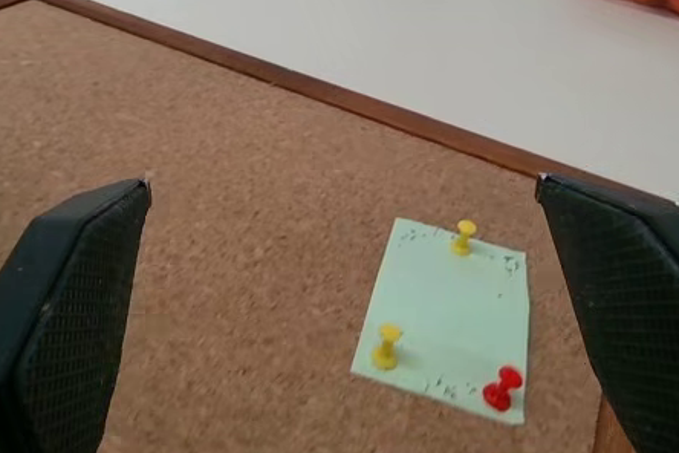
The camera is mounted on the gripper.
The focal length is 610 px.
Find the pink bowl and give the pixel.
Not visible.
